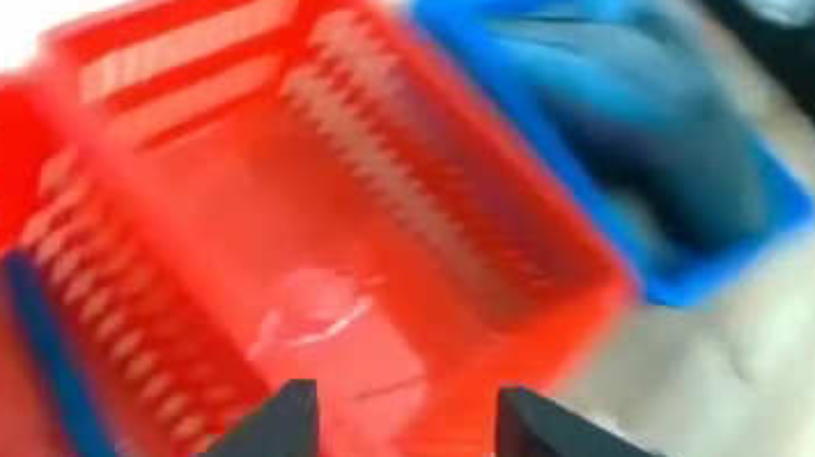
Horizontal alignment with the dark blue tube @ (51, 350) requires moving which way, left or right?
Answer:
left
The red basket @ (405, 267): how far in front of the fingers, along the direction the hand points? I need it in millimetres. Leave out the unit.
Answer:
156
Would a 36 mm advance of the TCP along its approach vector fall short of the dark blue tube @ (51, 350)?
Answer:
yes
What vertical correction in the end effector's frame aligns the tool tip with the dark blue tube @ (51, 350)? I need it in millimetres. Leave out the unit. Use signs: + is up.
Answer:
-28
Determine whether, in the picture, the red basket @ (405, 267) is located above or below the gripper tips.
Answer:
above
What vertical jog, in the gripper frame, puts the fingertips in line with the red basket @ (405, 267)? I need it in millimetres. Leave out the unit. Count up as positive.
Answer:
-30
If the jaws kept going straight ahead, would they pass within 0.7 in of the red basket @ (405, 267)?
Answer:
no
